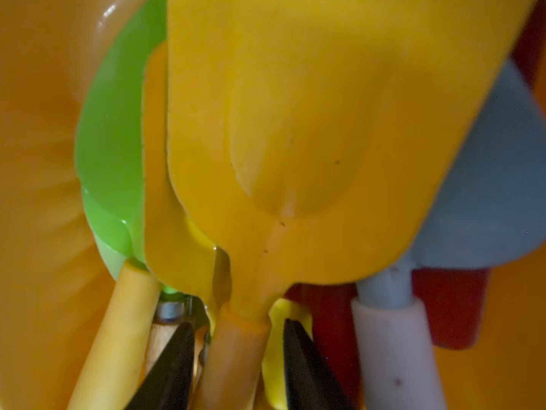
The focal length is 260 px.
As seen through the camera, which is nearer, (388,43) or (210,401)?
(388,43)

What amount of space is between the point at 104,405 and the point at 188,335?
0.130ft

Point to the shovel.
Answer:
[316, 105]

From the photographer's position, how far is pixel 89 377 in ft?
0.290

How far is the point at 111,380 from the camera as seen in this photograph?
8.8 cm

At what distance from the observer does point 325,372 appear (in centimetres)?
7.4

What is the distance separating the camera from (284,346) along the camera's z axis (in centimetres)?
9.1

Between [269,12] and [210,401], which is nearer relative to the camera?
[269,12]

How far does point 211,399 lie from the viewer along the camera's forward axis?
73 millimetres

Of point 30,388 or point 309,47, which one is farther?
point 30,388

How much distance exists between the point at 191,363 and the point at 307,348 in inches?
1.63

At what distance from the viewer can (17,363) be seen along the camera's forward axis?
77mm

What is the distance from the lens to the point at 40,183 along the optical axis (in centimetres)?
7.7

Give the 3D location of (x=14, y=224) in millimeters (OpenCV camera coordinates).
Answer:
(-80, 6, 70)

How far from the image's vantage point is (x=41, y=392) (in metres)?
0.087

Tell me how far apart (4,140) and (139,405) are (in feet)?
0.254

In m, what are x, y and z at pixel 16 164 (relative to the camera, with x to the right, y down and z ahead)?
(-0.079, -0.012, 0.069)

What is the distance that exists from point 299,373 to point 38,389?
0.094 metres
